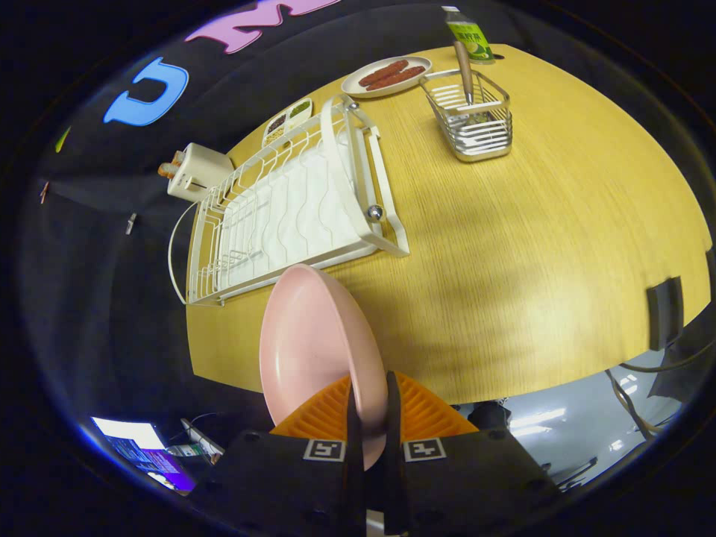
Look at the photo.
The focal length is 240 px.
viewer distance to the spot at pixel column 226, row 365 = 41.8 centimeters
the wooden table near column 528, row 245 vs the white dish rack near column 281, row 208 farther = The white dish rack
Euclidean the spot at pixel column 344, row 194–the white dish rack near column 281, row 208 = 24.7 centimeters
the cream toaster near column 195, row 171 distance to camera = 42.6 centimeters
the spot at pixel column 344, row 194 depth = 17.6 centimeters
proximity winner the spot at pixel column 563, row 326 vs the spot at pixel column 203, row 420 = The spot at pixel column 563, row 326
the spot at pixel column 239, row 361 camera range = 38.8 centimeters
